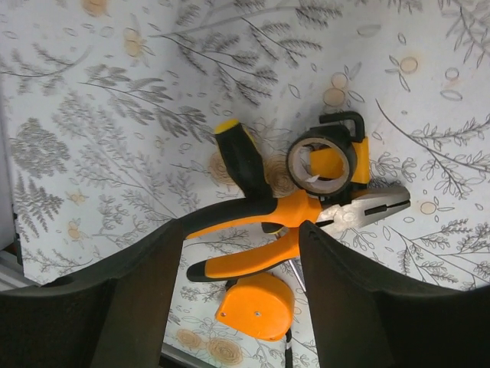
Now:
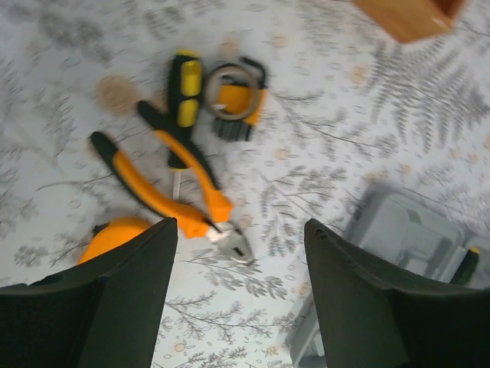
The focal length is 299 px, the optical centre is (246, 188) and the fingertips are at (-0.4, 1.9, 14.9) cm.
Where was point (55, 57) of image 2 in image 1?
[174, 144]
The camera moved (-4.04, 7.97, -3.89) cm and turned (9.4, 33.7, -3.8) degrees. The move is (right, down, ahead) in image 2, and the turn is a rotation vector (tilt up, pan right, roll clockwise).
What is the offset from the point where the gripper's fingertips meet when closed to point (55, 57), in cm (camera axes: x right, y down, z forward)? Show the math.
Same point in image 1: (174, 144)
Lens distortion: small
Without the rotation = (174, 144) rotated by (-9.4, -33.7, 3.8) degrees = (-70, 173)
Shift in x = -70 - 55 = -125 px
Pixels from centre = -70 - 246 = -316 px
Depth = (focal length × move right - pixels from centre × move ahead) / shift = (299 × (-4.04) - (-316) × (-3.89)) / (-125) = (-1207.96 - 1229.24) / (-125) = -2437.2 / (-125) = 19.5 cm
Right of the camera ≈ -12.7 cm
Down from the camera ≈ -8.7 cm
From the fingertips = (right, down, depth) - fingertips = (-12.7, -8.7, 19.5) - (-0.4, 1.9, 14.9) = (-12.3, -10.6, 4.6) cm
Between the fingers? no
